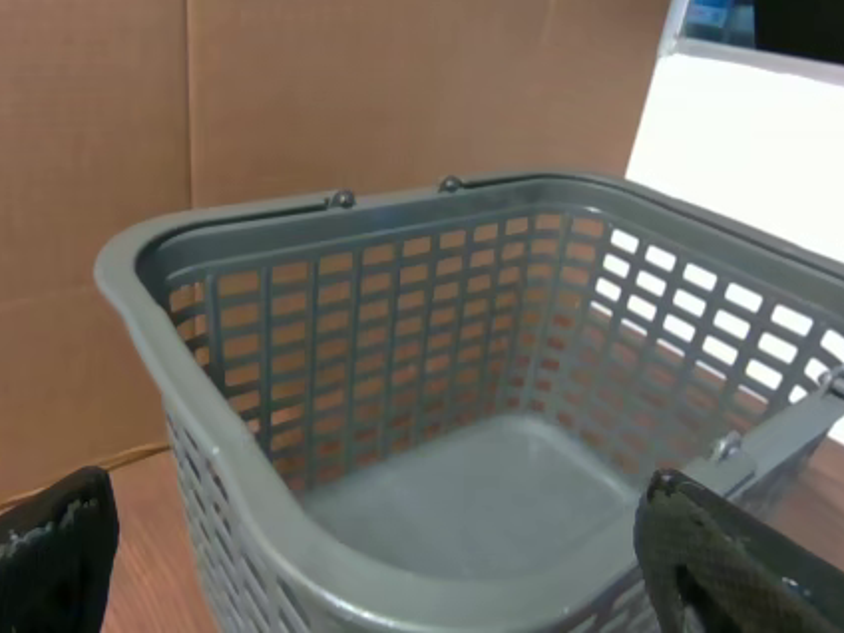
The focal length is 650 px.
> In the wrist camera, up or down from the end effector centerline, how far is the cardboard box at pixel x=110, y=72? Answer in mm. Roughly is fine. Number only. Positive means down.
-5
> Along the tool's pointing axis, how far past the tip is the cardboard box at pixel x=110, y=72? Answer in mm. Roughly is fine. Number only.
373
> What left-right shift would put the TCP in line with the cardboard box at pixel x=110, y=72? Answer in mm. Roughly is fine. Number only. Use signs: + is right.
-175
